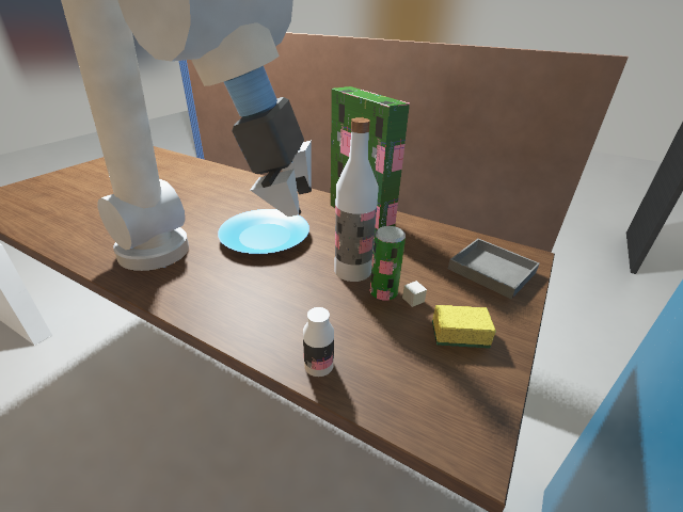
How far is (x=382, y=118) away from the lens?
2.482 feet

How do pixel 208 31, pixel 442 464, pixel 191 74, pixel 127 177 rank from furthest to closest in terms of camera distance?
pixel 191 74
pixel 127 177
pixel 442 464
pixel 208 31

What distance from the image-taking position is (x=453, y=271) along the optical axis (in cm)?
78.8

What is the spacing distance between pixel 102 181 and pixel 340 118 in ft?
2.484

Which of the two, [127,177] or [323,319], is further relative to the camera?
[127,177]

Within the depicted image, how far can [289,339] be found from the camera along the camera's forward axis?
2.025 feet

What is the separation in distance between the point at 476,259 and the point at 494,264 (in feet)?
0.123

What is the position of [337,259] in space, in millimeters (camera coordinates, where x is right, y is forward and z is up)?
(-7, 743, -7)

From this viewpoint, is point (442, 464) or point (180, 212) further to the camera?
point (180, 212)

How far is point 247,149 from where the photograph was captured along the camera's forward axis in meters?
0.402

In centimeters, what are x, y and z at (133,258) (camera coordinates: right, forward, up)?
(-40.7, 74.2, -0.5)

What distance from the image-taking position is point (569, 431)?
1.427 m

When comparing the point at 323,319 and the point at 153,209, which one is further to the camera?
the point at 153,209

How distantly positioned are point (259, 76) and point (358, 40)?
0.872 meters

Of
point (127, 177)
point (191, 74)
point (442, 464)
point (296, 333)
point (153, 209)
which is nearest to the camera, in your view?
point (442, 464)

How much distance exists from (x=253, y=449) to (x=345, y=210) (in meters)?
1.063

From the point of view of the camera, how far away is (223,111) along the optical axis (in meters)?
1.506

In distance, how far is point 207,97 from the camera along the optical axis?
1.515 meters

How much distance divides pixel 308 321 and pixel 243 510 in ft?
3.279

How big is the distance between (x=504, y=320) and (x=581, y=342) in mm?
1458

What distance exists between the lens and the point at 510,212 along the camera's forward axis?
1125 mm

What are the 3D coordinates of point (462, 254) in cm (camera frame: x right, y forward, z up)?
(26.1, 81.7, 0.3)

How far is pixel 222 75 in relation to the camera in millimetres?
354
